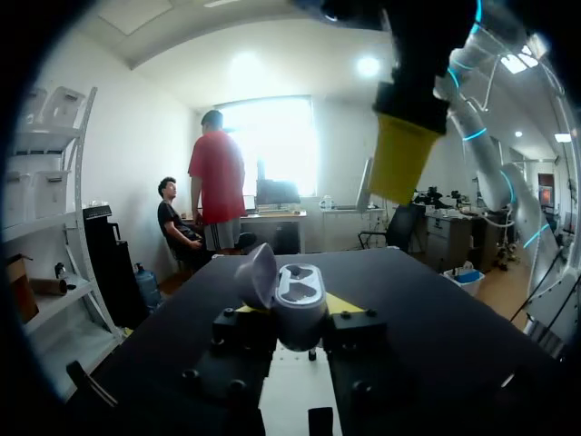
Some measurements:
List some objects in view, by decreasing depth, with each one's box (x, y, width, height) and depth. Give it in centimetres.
- computer monitor: [243, 195, 13, 18], 249.6 cm
- computer monitor: [256, 179, 44, 26], 243.8 cm
- black office chair: [358, 203, 67, 50], 138.4 cm
- gray drawer cabinet: [426, 213, 46, 59], 129.7 cm
- blue water jug: [135, 263, 27, 50], 118.9 cm

